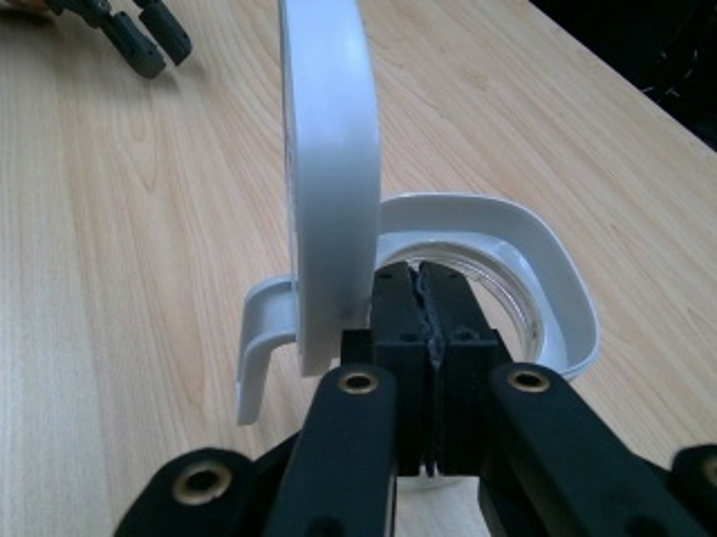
Q: distance from the spot at [500, 417] to the white handle at [261, 345]?
A: About 0.098 m
Q: How far is the spot at [597, 428] from the spot at [585, 260]?
A: About 0.285 m
Q: Give me the range from the camera to the white handle at [261, 345].
A: About 0.152 m
